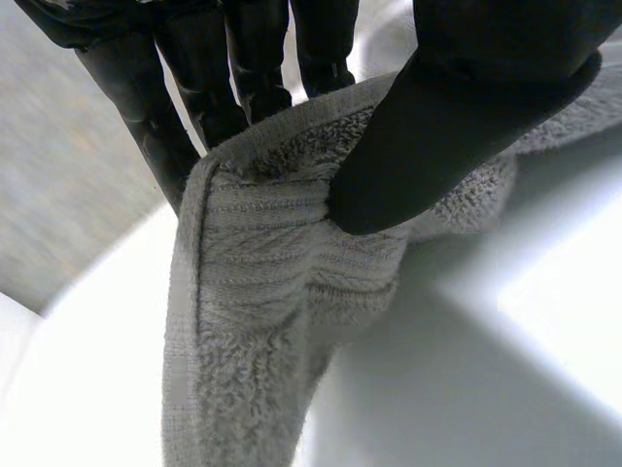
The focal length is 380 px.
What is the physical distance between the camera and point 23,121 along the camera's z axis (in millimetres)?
542

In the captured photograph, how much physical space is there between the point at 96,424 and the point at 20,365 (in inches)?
12.07

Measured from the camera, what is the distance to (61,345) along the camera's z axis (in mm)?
465

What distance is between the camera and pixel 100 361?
37.2 cm

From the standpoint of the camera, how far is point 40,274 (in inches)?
24.43

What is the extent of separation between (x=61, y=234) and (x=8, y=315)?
139 mm

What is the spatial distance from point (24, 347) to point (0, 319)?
0.190 ft

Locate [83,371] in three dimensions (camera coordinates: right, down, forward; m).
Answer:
(-0.230, 0.135, 0.380)

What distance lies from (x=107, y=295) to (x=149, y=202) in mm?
202

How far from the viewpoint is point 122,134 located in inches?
23.50

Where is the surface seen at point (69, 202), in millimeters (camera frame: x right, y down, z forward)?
(-385, -54, 601)

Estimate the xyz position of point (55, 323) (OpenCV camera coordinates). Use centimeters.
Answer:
(-37.0, 12.5, 54.6)

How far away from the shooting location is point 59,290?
0.637 metres

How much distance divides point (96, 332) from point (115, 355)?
0.294 ft

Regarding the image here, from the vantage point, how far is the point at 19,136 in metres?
0.547

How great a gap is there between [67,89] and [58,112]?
1.44 inches

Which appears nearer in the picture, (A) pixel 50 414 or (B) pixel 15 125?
(A) pixel 50 414

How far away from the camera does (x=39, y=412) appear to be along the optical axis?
14.68 inches

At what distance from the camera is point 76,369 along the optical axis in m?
0.392

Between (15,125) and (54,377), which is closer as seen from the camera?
(54,377)
